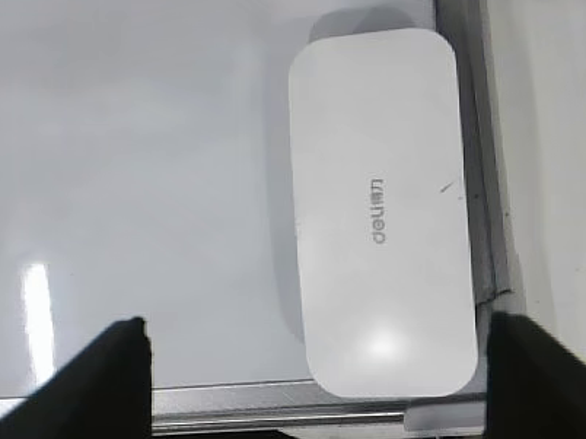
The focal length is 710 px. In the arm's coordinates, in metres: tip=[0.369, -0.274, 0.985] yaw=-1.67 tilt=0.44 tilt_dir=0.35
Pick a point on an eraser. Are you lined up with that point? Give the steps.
Eraser: at (376, 234)
Where the gripper would land: (383, 269)
Gap right in the image ≈ -0.003 m
Gap up in the image ≈ 0.014 m
Image right, in the arm's axes = (cos(yaw), sin(yaw)) = (cos(-1.67), sin(-1.67)) = (-0.099, -0.995)
Image up, in the arm's axes = (-sin(yaw), cos(yaw)) = (0.995, -0.099)
Move = gap right * image right + gap up * image up = -0.003 * (-0.099, -0.995) + 0.014 * (0.995, -0.099) = (0.014, 0.002) m
New position = tip + move = (0.369, -0.274) + (0.014, 0.002) = (0.383, -0.272) m
Length of the move = sqrt(0.014^2 + 0.002^2) = 0.014 m
Lined up (within 0.02 m)? 0.014 < 0.02, so yes
